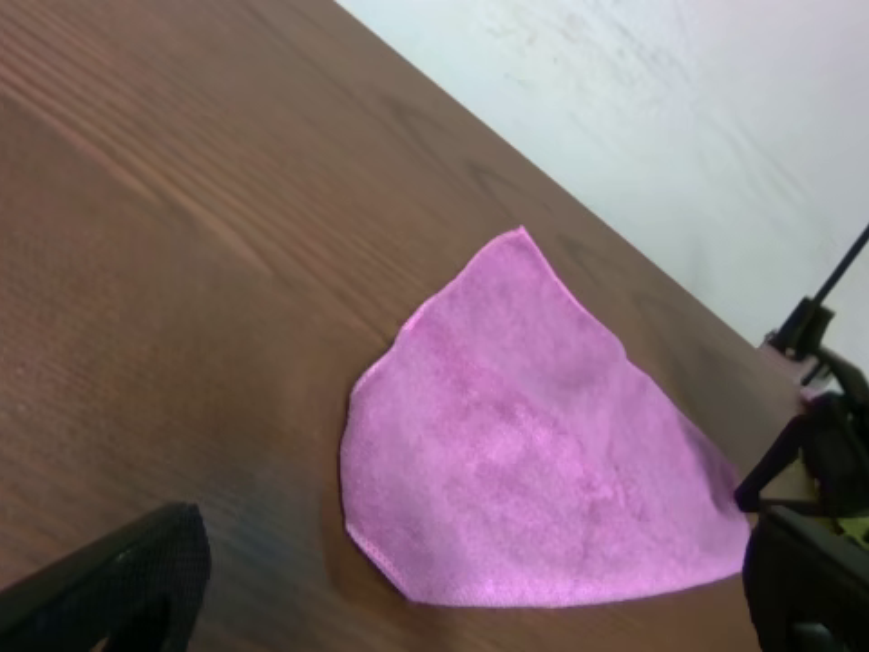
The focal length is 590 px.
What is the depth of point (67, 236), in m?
0.240
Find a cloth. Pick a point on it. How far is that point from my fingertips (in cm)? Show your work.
Where the fingertips would meet: pixel (465, 535), depth ≈ 9.5 cm
Cloth: pixel (536, 482), depth ≈ 32.0 cm
Ahead = object depth − fingertip depth = 32.0 − 9.5 = 22.5 cm
Right of the fingertips ≈ 3.7 cm
Down from the fingertips ≈ 5.1 cm
Total distance = √(ahead² + right² + down²) = √(22.5² + 3.7² + 5.1²) = 23.4 cm
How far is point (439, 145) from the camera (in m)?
0.498
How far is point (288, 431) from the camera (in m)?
0.254
